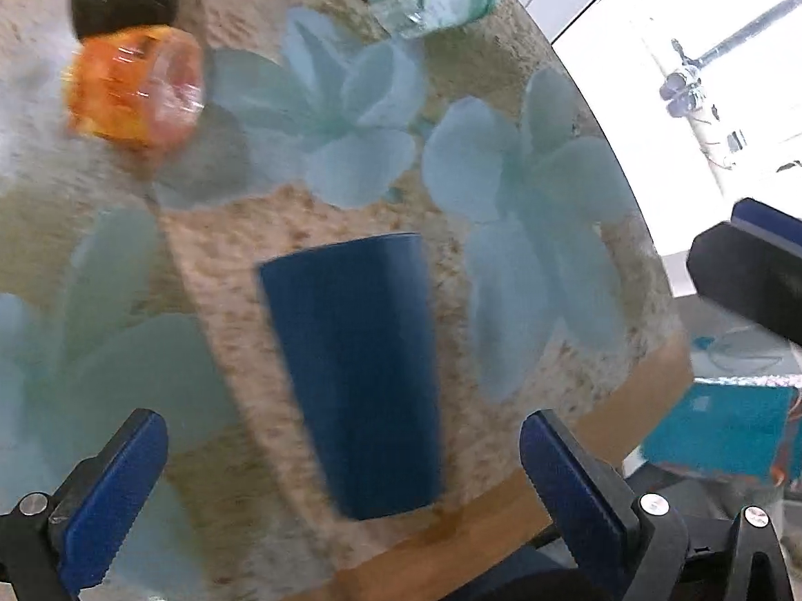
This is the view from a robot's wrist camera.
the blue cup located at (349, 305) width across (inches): 2.4
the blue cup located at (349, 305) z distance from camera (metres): 0.161
